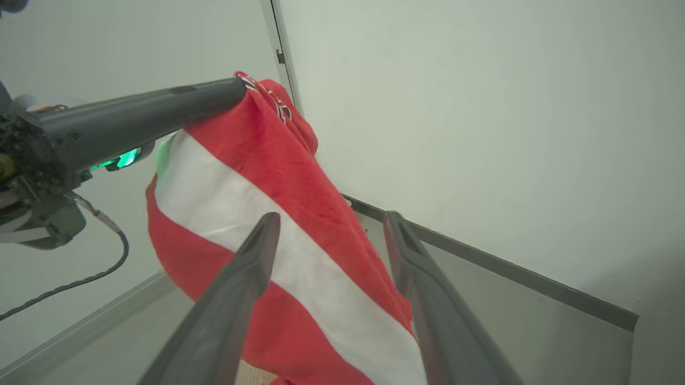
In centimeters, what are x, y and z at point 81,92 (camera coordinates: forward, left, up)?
(44.4, 46.9, 21.4)

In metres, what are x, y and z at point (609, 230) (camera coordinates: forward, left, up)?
(0.418, -0.447, -0.030)

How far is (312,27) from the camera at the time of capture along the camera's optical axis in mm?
654

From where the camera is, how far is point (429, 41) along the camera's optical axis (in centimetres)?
47.8

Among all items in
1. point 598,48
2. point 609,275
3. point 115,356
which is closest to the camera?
point 598,48

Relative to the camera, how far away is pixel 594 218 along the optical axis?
0.426 meters

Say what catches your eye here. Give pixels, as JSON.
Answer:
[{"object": "jersey", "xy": [278, 177]}]

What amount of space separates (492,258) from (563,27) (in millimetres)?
460

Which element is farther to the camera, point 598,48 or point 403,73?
point 403,73

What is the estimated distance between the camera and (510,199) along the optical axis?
518 millimetres

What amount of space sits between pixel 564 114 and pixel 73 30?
0.809 m

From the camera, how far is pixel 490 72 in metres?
0.433

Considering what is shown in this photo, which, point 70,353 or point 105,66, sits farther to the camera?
point 70,353

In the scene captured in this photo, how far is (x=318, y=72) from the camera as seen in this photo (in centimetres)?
72.4

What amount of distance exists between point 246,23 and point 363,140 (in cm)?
38.9

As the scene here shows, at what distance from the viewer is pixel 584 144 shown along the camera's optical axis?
388mm

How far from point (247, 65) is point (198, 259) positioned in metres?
0.646

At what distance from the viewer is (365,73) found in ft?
2.018
